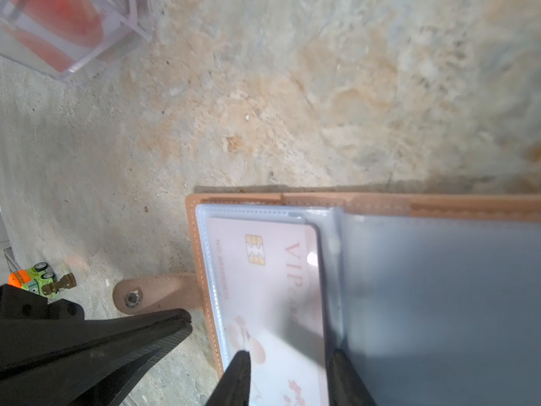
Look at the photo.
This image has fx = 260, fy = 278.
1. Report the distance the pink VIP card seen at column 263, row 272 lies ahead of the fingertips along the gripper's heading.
0.024 meters
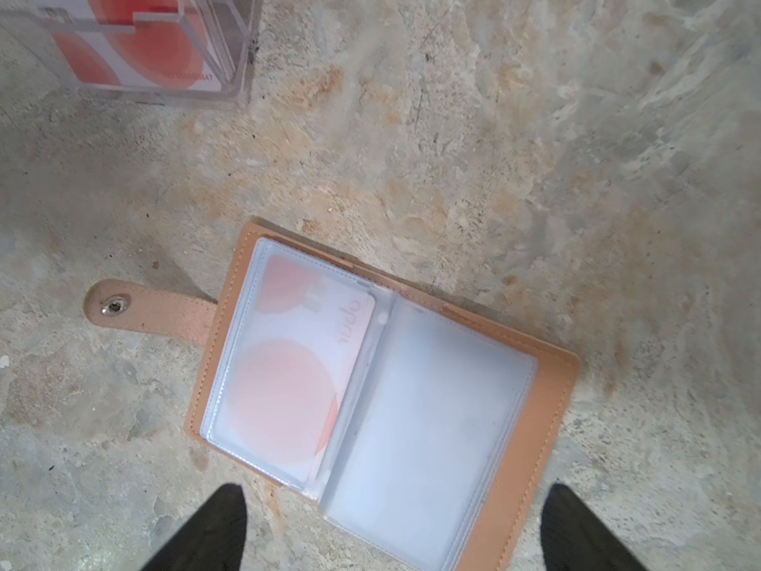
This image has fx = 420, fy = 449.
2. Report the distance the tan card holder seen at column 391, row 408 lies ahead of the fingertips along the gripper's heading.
0.073 meters
